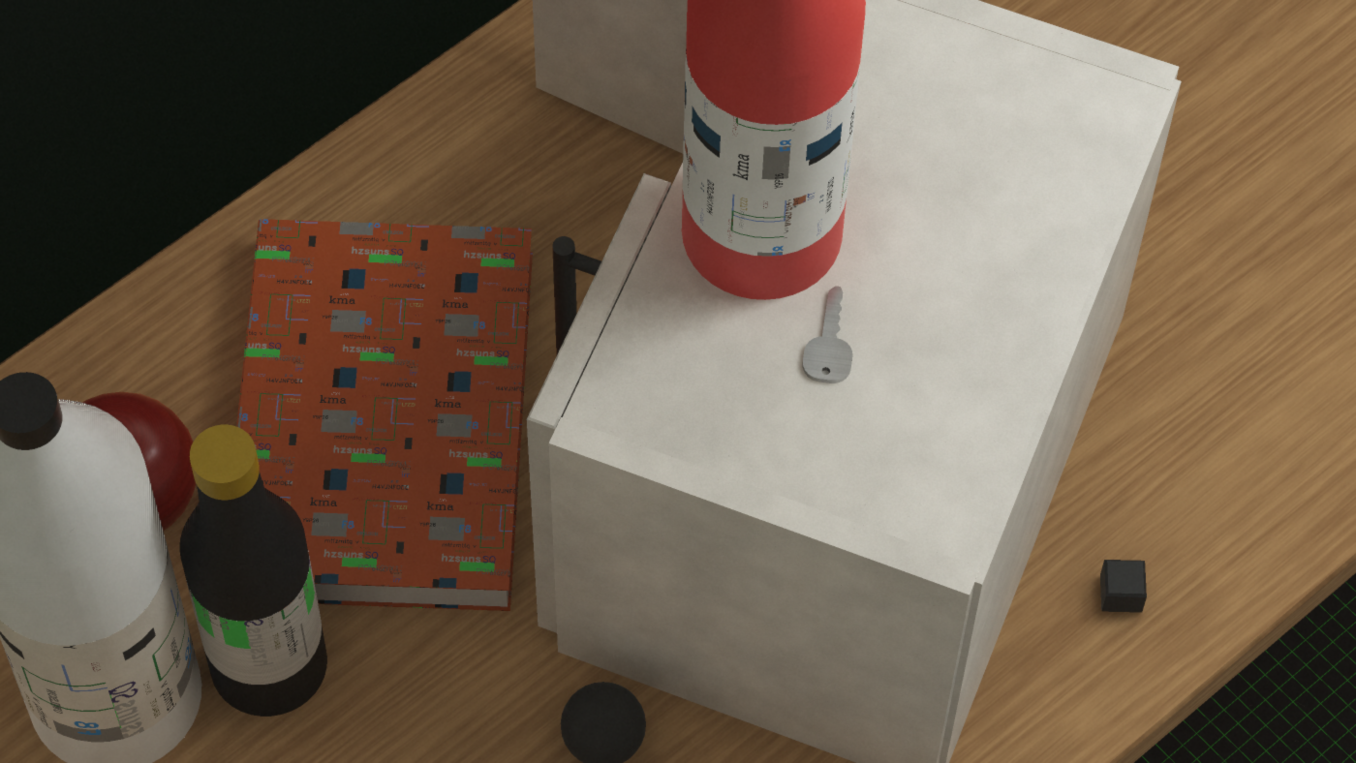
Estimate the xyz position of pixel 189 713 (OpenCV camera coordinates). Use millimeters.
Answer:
(-246, 167, 1768)

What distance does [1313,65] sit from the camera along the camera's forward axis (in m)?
1.982

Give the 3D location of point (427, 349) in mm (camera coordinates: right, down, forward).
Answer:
(-132, -17, 1858)

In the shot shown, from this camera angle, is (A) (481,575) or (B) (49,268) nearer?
(A) (481,575)

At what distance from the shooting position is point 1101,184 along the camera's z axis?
1.671 metres

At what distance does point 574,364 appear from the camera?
5.317 feet

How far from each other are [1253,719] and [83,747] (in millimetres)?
1074

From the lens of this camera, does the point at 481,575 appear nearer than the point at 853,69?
No

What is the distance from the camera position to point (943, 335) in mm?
1630

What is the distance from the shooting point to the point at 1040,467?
1.677 meters

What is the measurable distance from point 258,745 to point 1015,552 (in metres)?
0.395

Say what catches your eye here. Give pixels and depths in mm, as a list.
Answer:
- ball [602, 723]: 1739 mm
- key [829, 347]: 1623 mm

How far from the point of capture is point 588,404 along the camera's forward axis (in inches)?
63.41

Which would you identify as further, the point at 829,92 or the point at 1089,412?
the point at 1089,412

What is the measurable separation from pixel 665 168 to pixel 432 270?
151mm

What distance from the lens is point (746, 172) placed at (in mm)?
1544

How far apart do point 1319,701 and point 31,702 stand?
44.99 inches

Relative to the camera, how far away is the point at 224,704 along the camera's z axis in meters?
1.786
